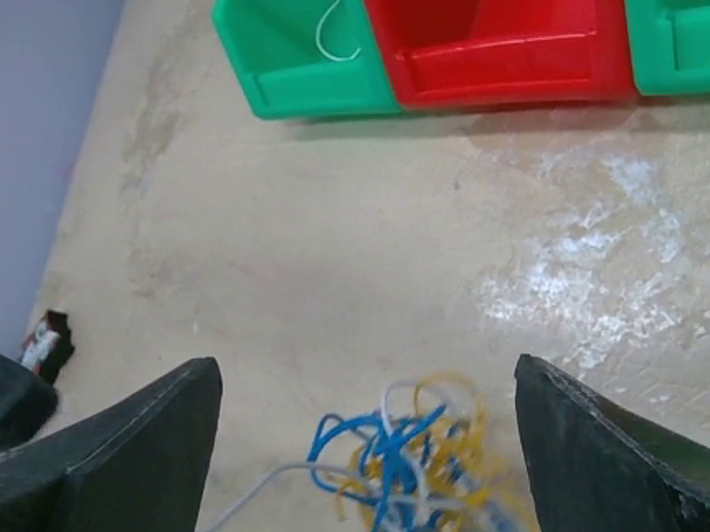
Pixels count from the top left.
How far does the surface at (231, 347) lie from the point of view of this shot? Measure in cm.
41.5 cm.
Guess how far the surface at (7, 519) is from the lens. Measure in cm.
6.3 cm.
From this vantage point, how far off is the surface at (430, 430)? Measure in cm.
29.0 cm.
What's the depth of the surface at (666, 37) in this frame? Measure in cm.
22.5 cm.
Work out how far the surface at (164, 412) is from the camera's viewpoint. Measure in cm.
10.9 cm.
